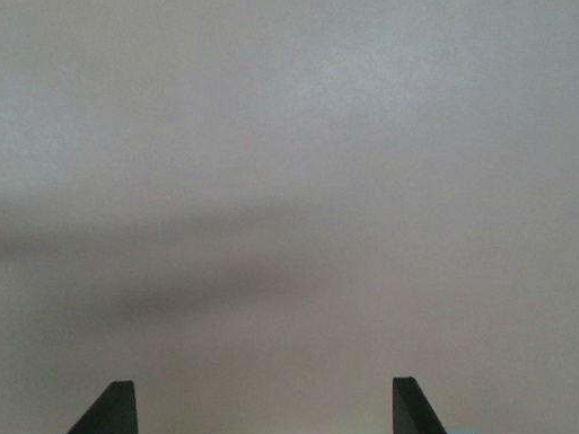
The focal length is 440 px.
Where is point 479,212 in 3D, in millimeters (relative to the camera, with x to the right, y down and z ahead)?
(270, -6, 616)

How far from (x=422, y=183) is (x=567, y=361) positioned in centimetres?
36.3

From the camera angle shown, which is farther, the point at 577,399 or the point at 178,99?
the point at 577,399

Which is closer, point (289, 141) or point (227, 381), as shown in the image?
point (289, 141)

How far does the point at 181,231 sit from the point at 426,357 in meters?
0.415

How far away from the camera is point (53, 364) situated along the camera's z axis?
0.679m

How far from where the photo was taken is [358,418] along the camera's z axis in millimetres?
683

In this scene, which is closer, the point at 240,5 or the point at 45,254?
the point at 240,5

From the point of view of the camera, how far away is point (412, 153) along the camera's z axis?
60.3 cm

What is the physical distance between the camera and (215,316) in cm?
65.6

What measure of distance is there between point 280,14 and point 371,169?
0.239 meters

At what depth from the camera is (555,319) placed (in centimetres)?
64.3

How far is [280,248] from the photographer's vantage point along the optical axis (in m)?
0.634

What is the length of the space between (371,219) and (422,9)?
28.4 cm

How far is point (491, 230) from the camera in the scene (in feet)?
2.035

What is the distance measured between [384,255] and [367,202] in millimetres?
82

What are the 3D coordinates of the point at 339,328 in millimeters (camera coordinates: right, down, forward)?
(75, 169, 655)

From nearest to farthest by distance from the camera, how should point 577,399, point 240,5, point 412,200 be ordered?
point 240,5, point 412,200, point 577,399

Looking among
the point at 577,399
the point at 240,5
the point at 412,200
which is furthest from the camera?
the point at 577,399

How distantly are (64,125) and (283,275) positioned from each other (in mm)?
372

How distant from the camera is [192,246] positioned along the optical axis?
63.7 cm

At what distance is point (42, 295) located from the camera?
658 mm

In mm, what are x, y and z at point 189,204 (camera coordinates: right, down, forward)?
(-143, -18, 625)
